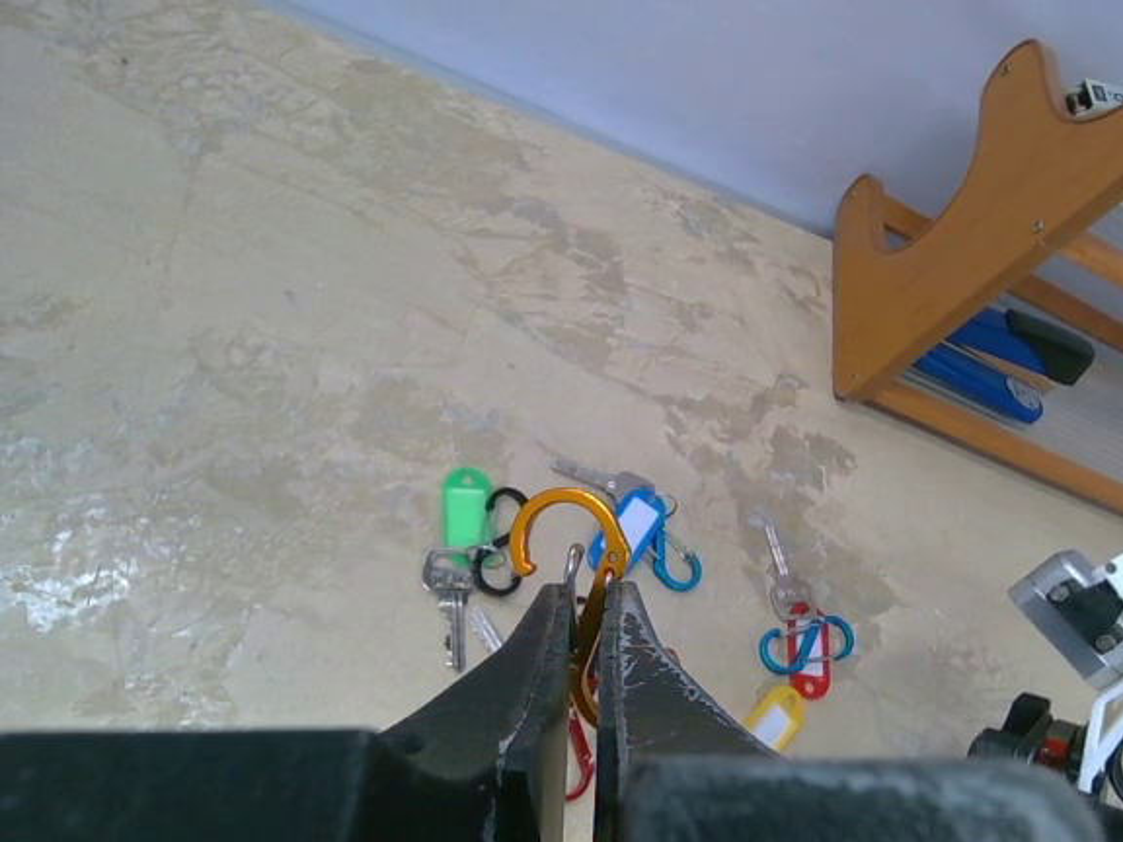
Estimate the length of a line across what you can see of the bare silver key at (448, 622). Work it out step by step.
Actual span ≈ 4.8 cm
Opposite edges: (448, 550), (448, 665)
Span in the image = 665 - 550 = 115 px
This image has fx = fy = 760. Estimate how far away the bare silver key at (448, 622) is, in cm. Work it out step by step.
Distance = focal length * actual span / span in the image = 760 * 4.8 / 115 = 31.7 cm
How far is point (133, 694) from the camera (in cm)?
25.8
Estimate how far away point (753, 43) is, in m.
0.465
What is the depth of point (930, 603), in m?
0.431
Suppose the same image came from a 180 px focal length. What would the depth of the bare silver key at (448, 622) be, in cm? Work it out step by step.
Distance = focal length * actual span / span in the image = 180 * 4.8 / 115 = 7.5 cm
